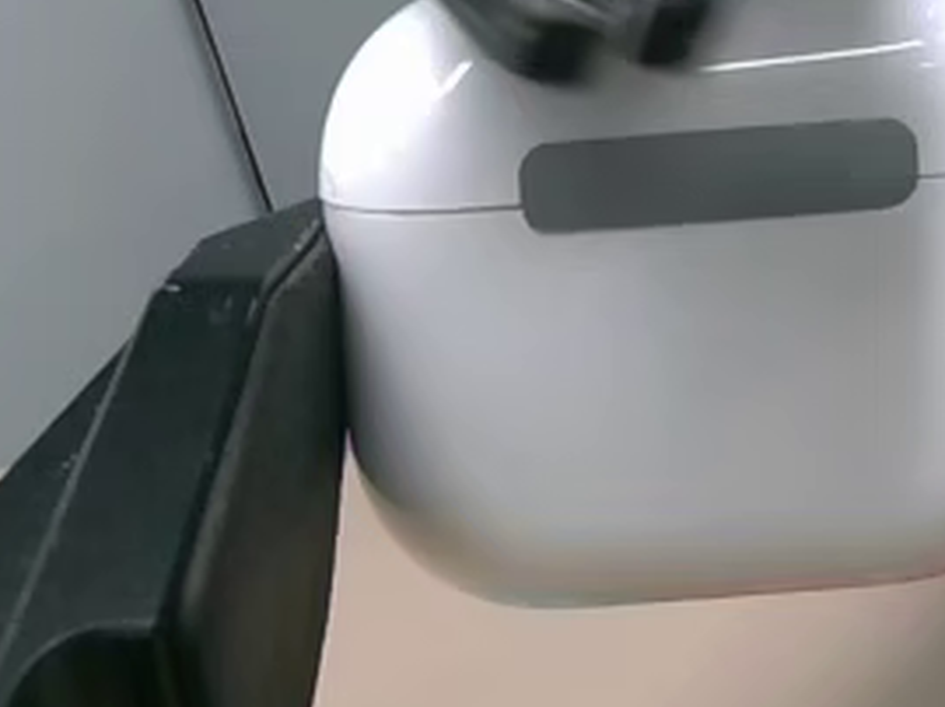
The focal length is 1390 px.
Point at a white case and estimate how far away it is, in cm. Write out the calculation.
Pixel: (722, 327)
Endpoints: (694, 64), (744, 590)
Apparent size = √((744 − 694)² + (590 − 64)²) = 528 px
Actual size ≈ 3.5 cm
Distance from the camera = focal length × actual size ÷ apparent size = 1390 × 3.5 ÷ 528 = 9.2 cm
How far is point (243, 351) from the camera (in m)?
0.077
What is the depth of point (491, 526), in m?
0.090
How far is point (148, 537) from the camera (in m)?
0.062
